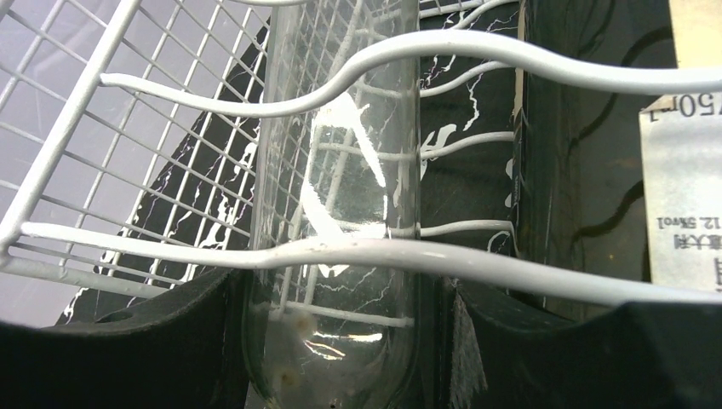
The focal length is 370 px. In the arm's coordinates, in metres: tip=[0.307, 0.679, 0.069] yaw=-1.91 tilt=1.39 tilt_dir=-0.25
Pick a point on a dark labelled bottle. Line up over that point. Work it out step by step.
Dark labelled bottle: at (580, 221)
Where the gripper would land: (342, 252)
Offset right in the picture: about 0.081 m
Offset up in the picture: about -0.018 m, ignoring height (the point only appears above the landing spot because of the viewpoint)
Picture right, in the arm's axes = (cos(yaw), sin(yaw)) = (cos(-1.91), sin(-1.91)) = (-0.333, -0.943)
Picture up, in the arm's axes = (-sin(yaw), cos(yaw)) = (0.943, -0.333)
Move = offset right * picture right + offset up * picture up = 0.081 * (-0.333, -0.943) + (-0.018) * (0.943, -0.333) = (-0.044, -0.070) m
New position = tip + move = (0.307, 0.679) + (-0.044, -0.070) = (0.263, 0.609) m
Distance to move = sqrt((-0.044)^2 + (-0.070)^2) = 0.083 m
Already lined up (within 0.02 m)? 0.083 >= 0.02, so no
